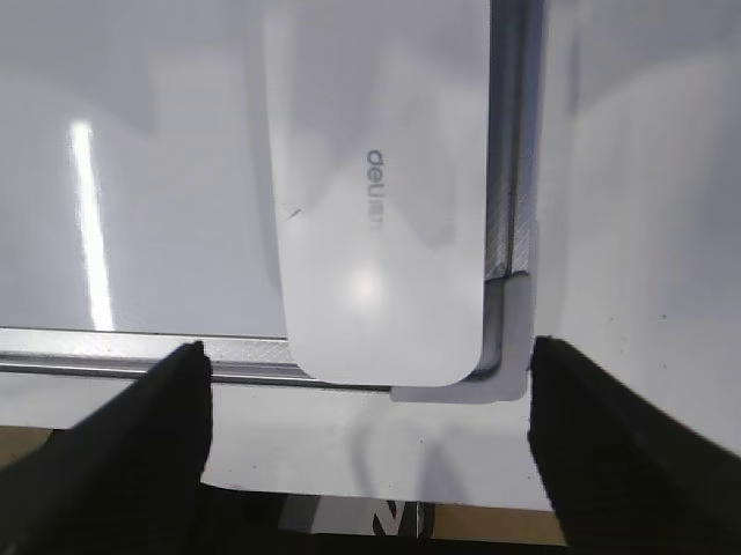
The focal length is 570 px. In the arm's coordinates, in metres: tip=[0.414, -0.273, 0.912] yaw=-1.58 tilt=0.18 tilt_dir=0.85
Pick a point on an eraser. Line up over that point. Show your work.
Eraser: at (375, 175)
Spot straight below the gripper: (388, 287)
Gap right in the picture ≈ -0.004 m
Gap up in the picture ≈ 0.034 m
Picture right, in the arm's axes = (cos(yaw), sin(yaw)) = (cos(-1.58), sin(-1.58)) = (-0.009, -1.000)
Picture up, in the arm's axes = (-sin(yaw), cos(yaw)) = (1.000, -0.009)
Move = gap right * picture right + gap up * picture up = -0.004 * (-0.009, -1.000) + 0.034 * (1.000, -0.009) = (0.034, 0.004) m
New position = tip + move = (0.414, -0.273) + (0.034, 0.004) = (0.448, -0.269) m
Length of the move = sqrt(0.034^2 + 0.004^2) = 0.034 m
Lined up to begin with (within 0.02 m)? 0.034 >= 0.02, so no
